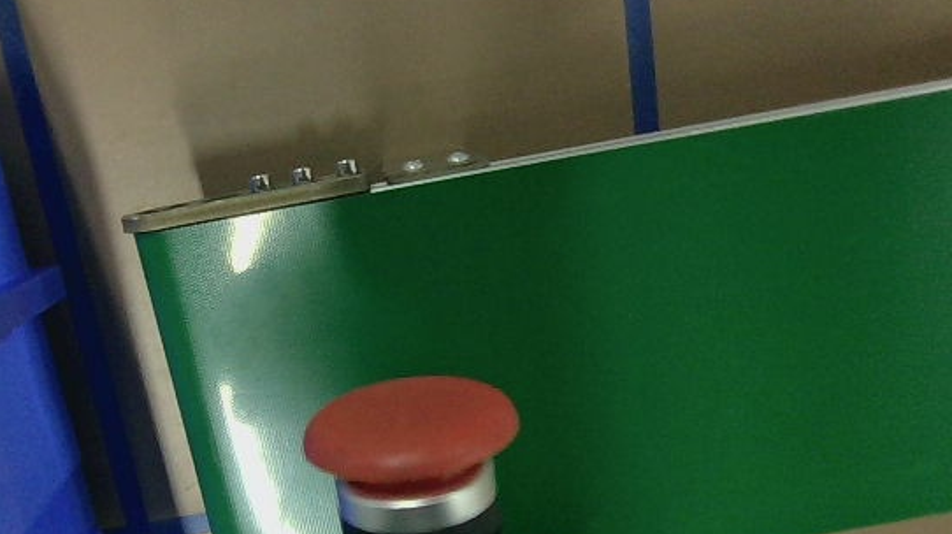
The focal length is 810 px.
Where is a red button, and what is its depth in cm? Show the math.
Location: (415, 429)
Edge pixels: (306, 440), (517, 422)
Span in pixels = sqrt((517 - 306)**2 + (440 - 422)**2) = 212 px
True span ~ 4.1 cm
Distance from the camera = focal length * true span / span in pixels = 810 * 4.1 / 212 = 15.7 cm
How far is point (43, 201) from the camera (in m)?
0.33
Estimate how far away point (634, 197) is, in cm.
26.4
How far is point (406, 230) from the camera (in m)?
0.26
